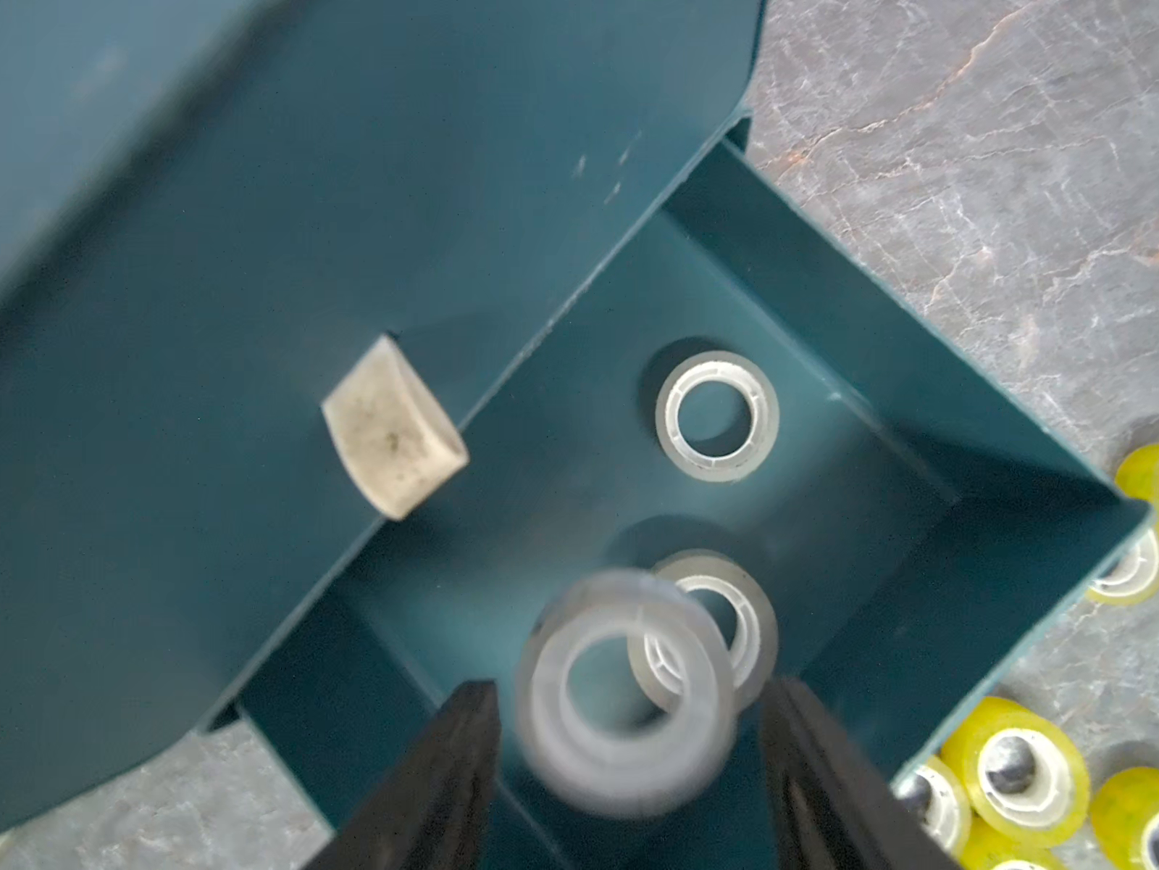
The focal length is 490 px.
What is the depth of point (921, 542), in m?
0.169
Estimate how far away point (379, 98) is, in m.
0.052
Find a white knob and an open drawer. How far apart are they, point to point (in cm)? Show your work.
White knob: pixel (395, 430), depth: about 6.9 cm
Open drawer: pixel (898, 339), depth: about 12.9 cm
Offset in the image plane: about 10.7 cm
Depth offset = 12.9 - 6.9 = 6.0 cm
Distance = sqrt(offset in the image plane^2 + depth offset^2) = sqrt(10.7^2 + 6.0^2) = 12.3 cm
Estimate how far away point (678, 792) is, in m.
0.080
